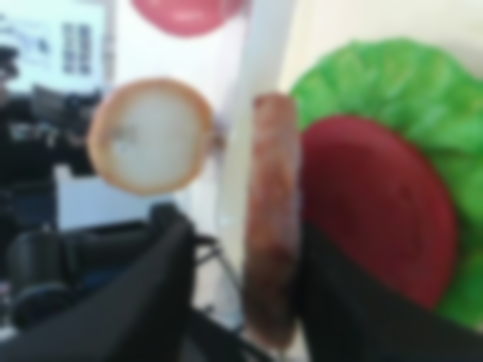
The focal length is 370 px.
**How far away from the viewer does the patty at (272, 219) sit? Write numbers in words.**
One hundred five millimetres.

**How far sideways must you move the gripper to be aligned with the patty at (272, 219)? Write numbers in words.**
Right: eight millimetres.

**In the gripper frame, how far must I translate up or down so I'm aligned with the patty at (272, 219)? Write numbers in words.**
Up: seventeen millimetres.

